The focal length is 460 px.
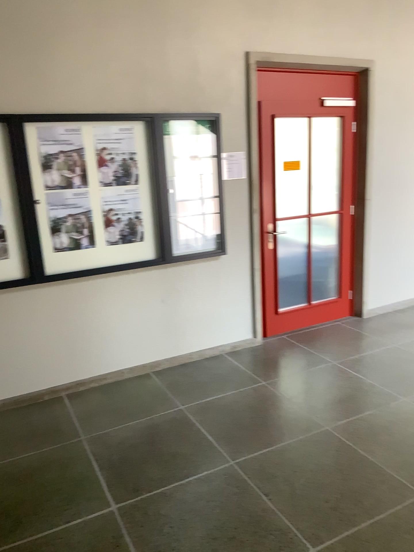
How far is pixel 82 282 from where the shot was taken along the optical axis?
134 inches

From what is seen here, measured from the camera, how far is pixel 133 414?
3084mm

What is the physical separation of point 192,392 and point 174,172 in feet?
5.47

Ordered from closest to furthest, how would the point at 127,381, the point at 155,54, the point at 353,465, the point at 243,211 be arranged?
1. the point at 353,465
2. the point at 155,54
3. the point at 127,381
4. the point at 243,211

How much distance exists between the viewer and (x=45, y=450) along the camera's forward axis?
8.95ft

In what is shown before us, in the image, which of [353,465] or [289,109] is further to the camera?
[289,109]

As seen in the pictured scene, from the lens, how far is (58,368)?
343 centimetres

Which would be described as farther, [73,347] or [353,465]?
[73,347]

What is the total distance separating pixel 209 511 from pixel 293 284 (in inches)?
100

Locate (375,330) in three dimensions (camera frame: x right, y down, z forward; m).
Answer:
(1.62, 0.57, 4.40)

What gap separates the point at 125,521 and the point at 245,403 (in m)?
1.24

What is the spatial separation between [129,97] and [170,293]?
1.52 m

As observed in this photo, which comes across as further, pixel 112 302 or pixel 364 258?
pixel 364 258

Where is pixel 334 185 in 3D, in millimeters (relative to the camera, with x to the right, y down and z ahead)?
(1225, -808, 4395)

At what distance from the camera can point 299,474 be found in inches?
95.2

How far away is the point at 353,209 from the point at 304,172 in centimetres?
70

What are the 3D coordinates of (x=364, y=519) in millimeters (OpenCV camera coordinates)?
(725, 1143, 2104)

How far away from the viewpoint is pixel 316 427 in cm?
285

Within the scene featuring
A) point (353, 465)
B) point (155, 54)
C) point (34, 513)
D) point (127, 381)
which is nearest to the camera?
point (34, 513)

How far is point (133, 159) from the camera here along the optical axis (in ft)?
11.1

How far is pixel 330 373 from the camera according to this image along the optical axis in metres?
3.56

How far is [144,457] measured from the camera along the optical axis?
2623mm

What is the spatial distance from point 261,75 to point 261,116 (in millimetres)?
324
